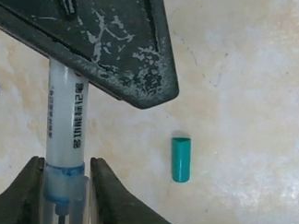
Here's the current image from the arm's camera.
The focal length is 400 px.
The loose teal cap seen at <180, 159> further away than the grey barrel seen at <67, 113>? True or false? True.
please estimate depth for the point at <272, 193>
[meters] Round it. 0.29 m.
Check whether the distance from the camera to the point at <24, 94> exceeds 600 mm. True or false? False.
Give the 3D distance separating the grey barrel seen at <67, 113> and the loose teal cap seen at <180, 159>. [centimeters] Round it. 19 cm.
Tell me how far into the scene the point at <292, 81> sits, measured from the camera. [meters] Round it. 0.27 m.
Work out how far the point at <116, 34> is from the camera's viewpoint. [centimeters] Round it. 10 cm.
